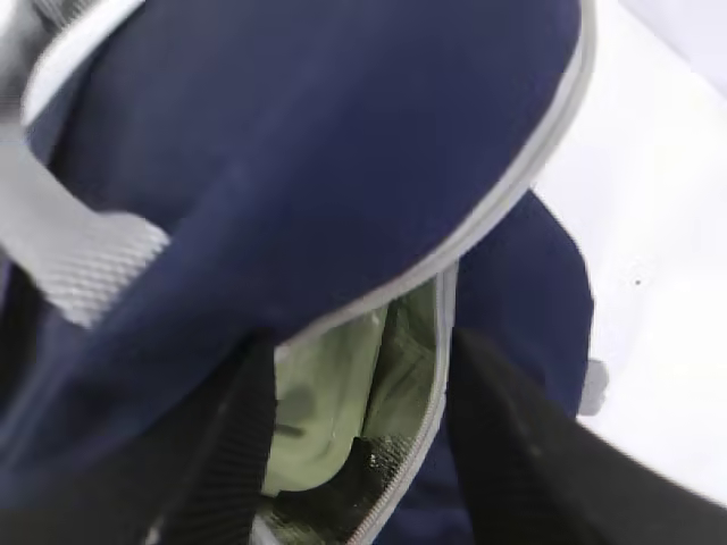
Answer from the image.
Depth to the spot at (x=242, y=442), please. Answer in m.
The spot at (x=242, y=442) sits about 0.093 m away.
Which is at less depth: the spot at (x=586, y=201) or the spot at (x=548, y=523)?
The spot at (x=548, y=523) is closest.
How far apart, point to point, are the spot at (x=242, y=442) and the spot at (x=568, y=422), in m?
Somewhere around 0.052 m.
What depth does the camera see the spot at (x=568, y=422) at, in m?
Close to 0.083 m.
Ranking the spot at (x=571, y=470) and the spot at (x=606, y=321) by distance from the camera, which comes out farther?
The spot at (x=606, y=321) is further away.
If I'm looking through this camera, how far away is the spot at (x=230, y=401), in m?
Looks like 0.088 m.
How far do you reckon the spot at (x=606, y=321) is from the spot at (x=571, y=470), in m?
Roughly 0.365 m in a straight line.
